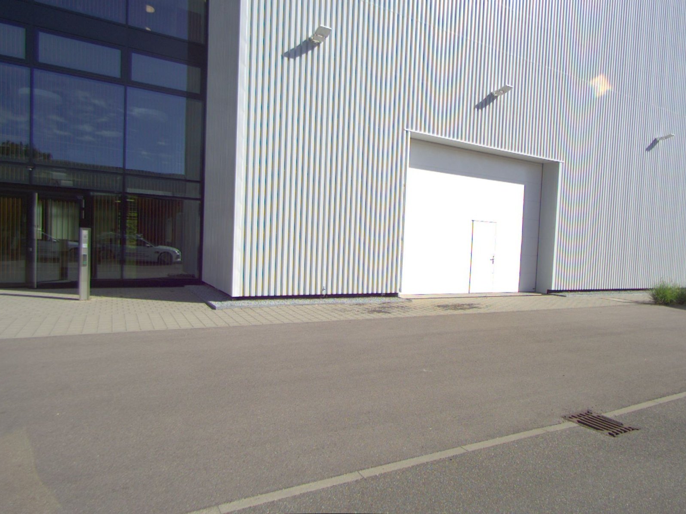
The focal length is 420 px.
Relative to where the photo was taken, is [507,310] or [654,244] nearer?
[507,310]

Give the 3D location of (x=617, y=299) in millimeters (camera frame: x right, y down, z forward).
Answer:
(8477, 1276, 13127)

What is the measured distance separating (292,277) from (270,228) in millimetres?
1236

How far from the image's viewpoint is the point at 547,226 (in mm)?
14709

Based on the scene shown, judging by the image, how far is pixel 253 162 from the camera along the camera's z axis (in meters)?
9.44

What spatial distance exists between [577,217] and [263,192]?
458 inches

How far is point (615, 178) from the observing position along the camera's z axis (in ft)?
53.3

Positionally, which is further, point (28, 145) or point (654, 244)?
point (654, 244)

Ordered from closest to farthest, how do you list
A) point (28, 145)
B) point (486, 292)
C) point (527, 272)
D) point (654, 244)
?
point (28, 145)
point (486, 292)
point (527, 272)
point (654, 244)

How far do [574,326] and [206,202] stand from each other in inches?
380

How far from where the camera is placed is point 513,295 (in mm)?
12936

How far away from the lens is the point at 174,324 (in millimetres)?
6888

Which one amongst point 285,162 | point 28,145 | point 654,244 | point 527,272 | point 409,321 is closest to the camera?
point 409,321

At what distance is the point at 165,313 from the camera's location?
25.2ft

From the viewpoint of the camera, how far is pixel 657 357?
262 inches

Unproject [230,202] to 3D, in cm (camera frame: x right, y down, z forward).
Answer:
(-252, -116, 943)

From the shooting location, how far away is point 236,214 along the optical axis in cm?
930

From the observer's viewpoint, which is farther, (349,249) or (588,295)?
(588,295)

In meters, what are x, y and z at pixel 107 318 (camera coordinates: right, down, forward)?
(-3.94, 1.00, 7.03)

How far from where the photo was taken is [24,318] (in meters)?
6.83

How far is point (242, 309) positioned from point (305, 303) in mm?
1589

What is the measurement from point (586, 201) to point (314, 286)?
11126 millimetres

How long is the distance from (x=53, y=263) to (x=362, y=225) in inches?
316
